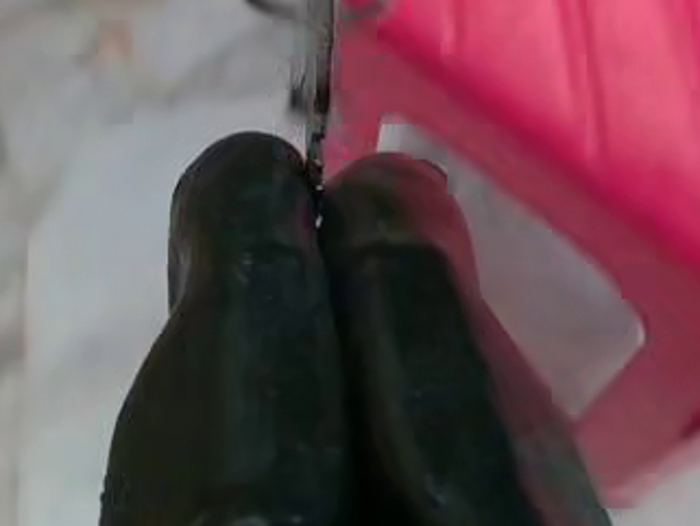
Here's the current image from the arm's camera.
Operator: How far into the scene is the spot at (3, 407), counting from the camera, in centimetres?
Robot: around 76.4cm
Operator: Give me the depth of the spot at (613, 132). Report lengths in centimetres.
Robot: around 32.5cm
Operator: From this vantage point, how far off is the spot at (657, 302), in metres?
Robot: around 0.352m
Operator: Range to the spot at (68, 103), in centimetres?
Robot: around 82.5cm
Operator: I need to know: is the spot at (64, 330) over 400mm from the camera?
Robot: yes
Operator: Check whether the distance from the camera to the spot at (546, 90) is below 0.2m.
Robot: no
